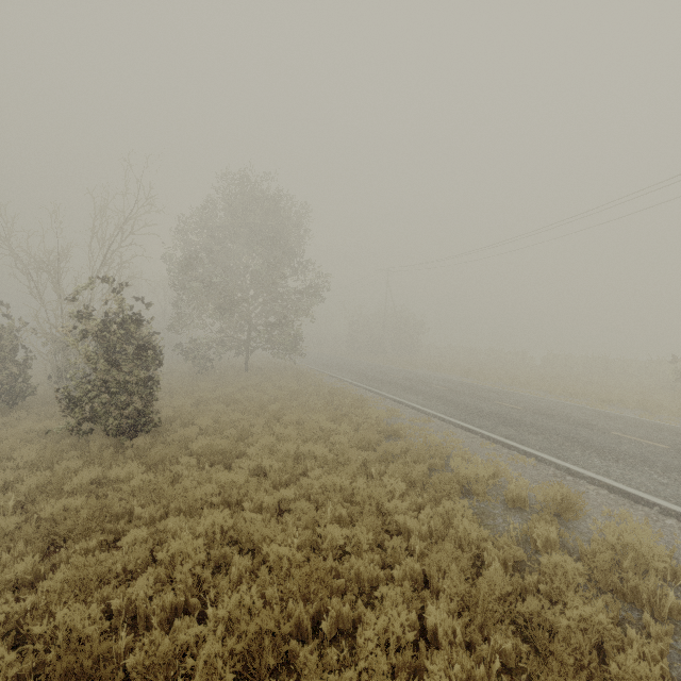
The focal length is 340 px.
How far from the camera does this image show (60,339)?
53.4ft

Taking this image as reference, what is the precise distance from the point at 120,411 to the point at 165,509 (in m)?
4.42

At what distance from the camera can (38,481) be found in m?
7.21

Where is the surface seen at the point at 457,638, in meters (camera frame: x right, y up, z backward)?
(1.31, -3.35, -3.82)

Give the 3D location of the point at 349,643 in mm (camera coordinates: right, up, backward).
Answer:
(109, -3660, -4117)

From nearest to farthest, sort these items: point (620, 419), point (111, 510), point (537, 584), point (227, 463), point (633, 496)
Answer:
point (537, 584), point (111, 510), point (633, 496), point (227, 463), point (620, 419)

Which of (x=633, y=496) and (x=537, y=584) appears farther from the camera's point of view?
(x=633, y=496)

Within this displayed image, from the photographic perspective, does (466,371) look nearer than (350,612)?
No

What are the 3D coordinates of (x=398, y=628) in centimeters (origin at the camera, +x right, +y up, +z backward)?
(64, -318, -376)

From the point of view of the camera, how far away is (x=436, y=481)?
704 cm

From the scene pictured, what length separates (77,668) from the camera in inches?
127

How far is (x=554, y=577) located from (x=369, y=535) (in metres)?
2.60

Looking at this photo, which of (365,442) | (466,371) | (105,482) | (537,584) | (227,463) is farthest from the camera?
(466,371)

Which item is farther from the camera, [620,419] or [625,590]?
[620,419]

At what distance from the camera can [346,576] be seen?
16.3 feet

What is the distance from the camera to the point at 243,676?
12.2 feet

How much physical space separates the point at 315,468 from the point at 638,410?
15.9 meters

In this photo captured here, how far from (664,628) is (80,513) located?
841 centimetres

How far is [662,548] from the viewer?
460cm

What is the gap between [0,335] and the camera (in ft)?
43.4
